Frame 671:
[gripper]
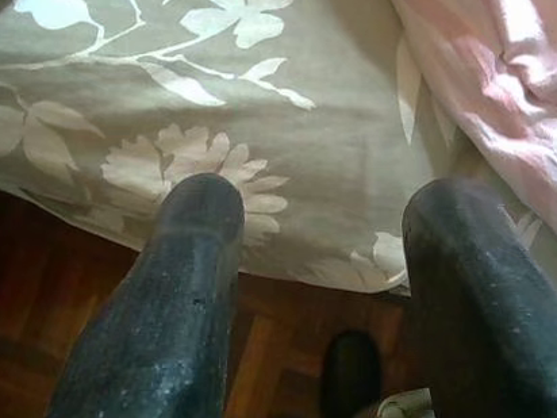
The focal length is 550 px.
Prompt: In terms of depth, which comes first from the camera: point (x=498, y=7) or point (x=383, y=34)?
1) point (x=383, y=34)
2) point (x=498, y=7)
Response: 2

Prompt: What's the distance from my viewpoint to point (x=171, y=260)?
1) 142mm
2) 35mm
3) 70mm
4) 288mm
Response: 3

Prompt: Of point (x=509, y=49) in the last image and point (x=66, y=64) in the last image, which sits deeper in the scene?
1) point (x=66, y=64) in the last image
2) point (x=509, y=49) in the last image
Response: 1

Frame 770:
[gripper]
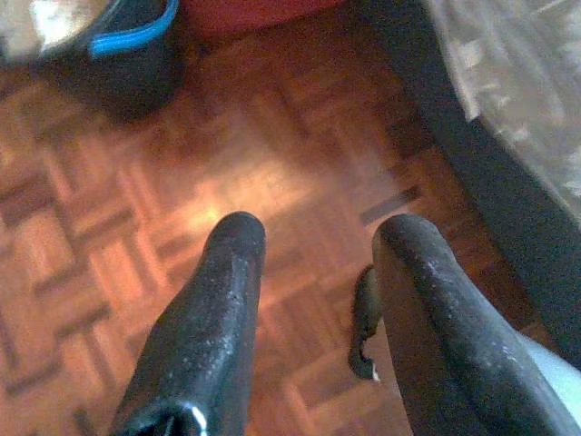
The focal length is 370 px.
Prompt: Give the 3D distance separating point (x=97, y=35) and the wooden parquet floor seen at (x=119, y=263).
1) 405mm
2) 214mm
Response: 1

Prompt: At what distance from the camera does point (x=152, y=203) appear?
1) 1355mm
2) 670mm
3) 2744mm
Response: 2

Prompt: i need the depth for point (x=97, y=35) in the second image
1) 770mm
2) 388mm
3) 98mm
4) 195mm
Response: 2

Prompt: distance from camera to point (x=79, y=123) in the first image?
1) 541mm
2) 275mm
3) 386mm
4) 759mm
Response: 2

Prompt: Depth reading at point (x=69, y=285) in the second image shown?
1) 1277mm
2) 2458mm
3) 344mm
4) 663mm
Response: 4

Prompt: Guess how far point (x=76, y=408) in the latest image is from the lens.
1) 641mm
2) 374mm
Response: 1

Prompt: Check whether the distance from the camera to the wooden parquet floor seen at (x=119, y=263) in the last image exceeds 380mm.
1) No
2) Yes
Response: 2

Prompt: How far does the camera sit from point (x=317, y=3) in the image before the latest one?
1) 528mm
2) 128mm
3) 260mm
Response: 3

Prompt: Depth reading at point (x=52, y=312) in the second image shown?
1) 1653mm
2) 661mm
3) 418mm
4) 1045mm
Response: 2

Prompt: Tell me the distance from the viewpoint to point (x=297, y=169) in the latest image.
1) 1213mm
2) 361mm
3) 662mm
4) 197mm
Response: 3

